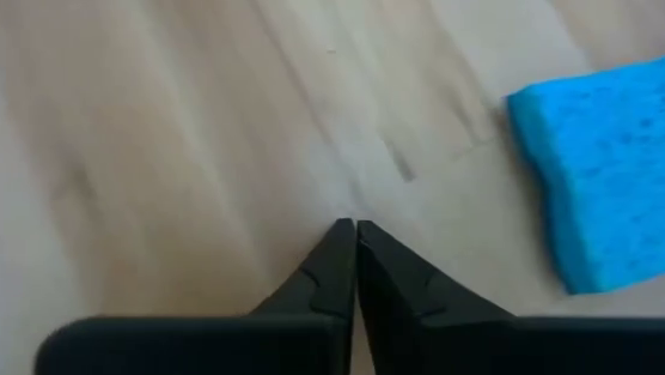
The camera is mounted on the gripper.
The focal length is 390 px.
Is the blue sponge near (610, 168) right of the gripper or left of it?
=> Looks like right.
